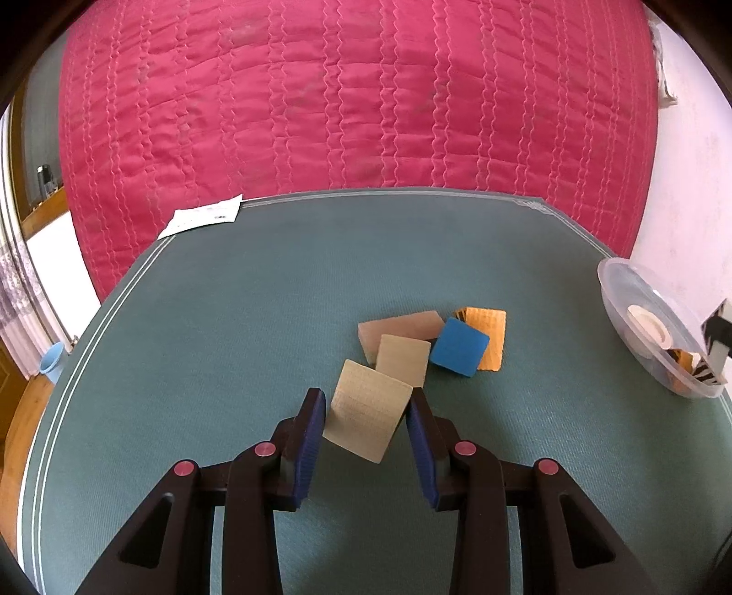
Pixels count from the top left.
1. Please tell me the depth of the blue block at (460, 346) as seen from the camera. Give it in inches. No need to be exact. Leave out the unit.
6
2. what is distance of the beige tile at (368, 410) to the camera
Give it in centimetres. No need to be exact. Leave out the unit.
11
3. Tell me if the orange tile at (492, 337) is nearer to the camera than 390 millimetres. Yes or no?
yes
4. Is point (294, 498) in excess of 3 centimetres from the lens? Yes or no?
yes
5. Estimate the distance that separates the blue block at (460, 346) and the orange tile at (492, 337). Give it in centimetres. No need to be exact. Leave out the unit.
3
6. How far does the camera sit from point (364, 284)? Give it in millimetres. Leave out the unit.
253
